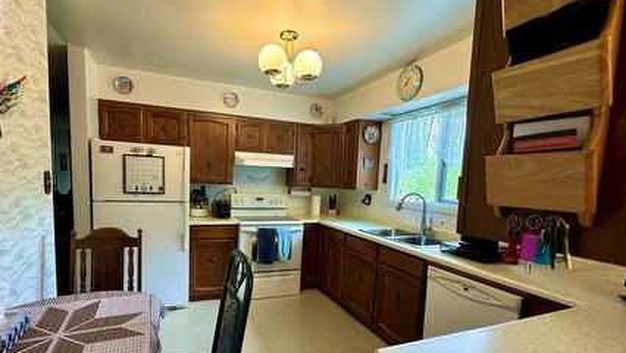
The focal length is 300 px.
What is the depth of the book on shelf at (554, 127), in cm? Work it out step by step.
Endpoints: (512, 130), (589, 130)
Physical size ≈ 12.1 cm
Apparent size = 589 − 512 = 77 px
Distance from the camera = focal length × physical size / apparent size = 300 × 12.1 / 77 = 47.1 cm
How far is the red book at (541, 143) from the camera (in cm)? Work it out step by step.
Endpoints: (511, 146), (578, 140)
Physical size ≈ 10.7 cm
Apparent size = √((578 − 511)² + (146 − 140)²) = 67 px
Distance from the camera = focal length × physical size / apparent size = 300 × 10.7 / 67 = 47.9 cm
